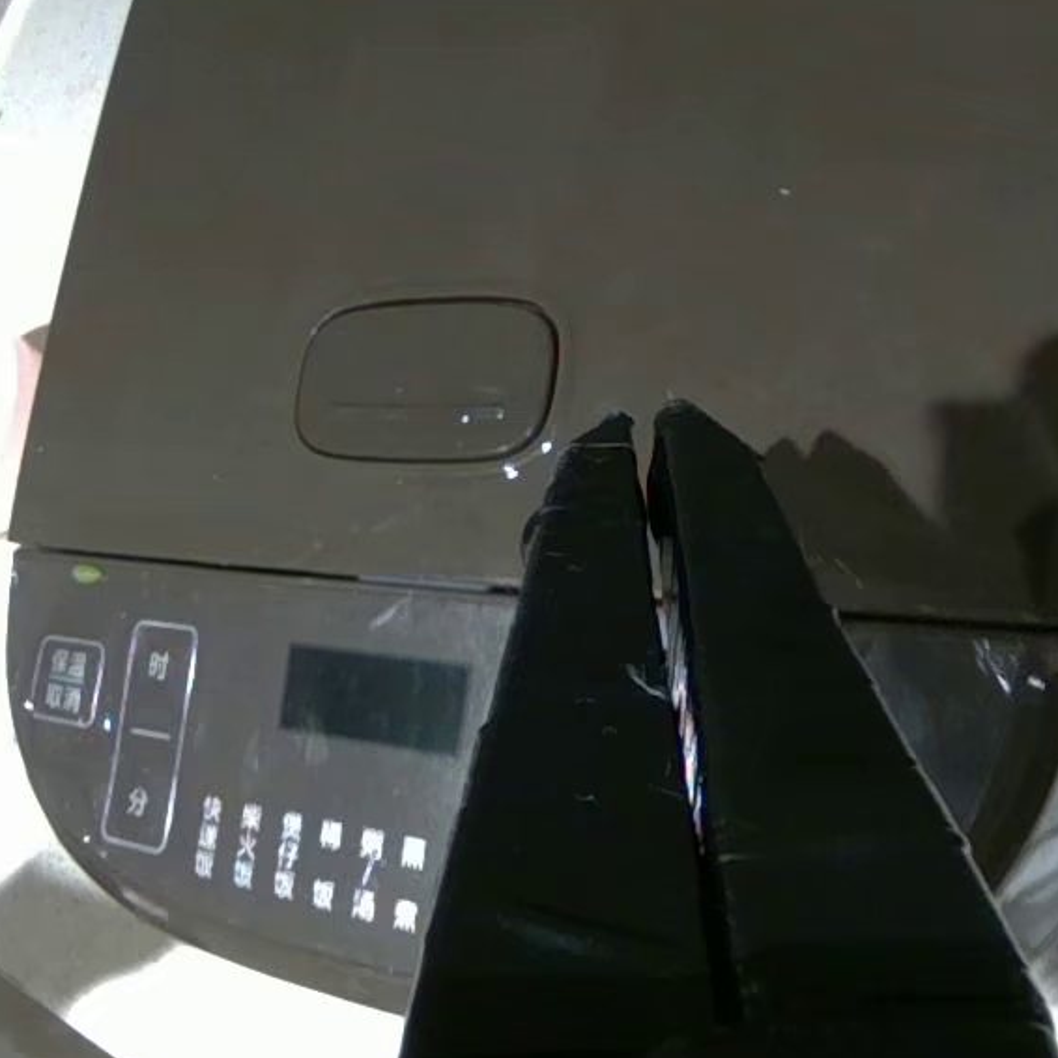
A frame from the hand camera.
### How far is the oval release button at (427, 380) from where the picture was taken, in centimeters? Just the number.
23.3

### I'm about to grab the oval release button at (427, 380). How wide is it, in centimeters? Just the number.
3.4

